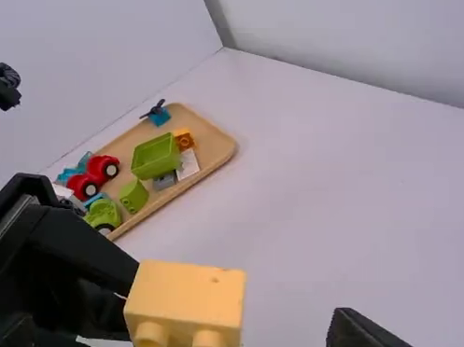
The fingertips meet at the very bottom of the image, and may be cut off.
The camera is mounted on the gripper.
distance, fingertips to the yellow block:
10 millimeters
